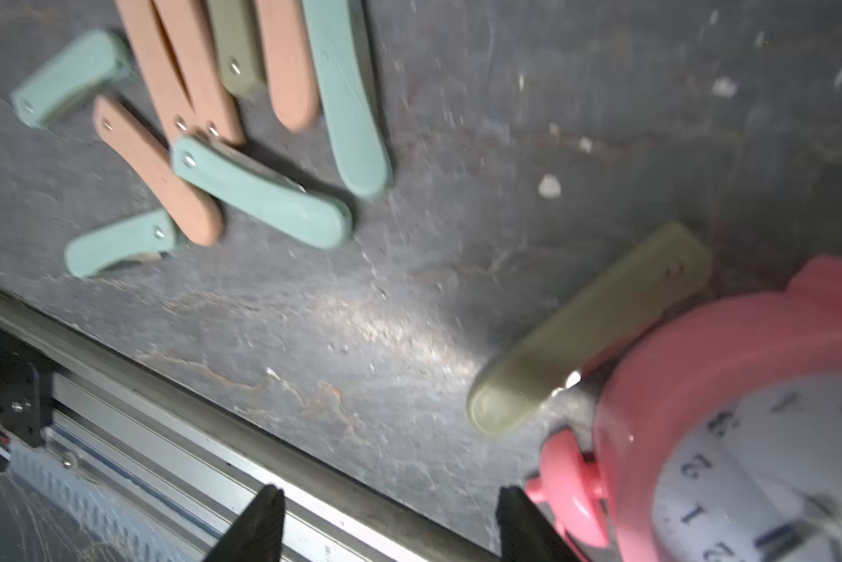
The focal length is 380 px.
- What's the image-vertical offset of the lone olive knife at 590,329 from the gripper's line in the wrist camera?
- Up by 12 millimeters.
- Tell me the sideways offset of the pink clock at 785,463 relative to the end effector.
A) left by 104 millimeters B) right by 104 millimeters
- B
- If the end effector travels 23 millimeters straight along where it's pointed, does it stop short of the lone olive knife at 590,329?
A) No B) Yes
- B
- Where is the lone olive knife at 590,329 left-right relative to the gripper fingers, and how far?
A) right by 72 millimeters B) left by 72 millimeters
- A
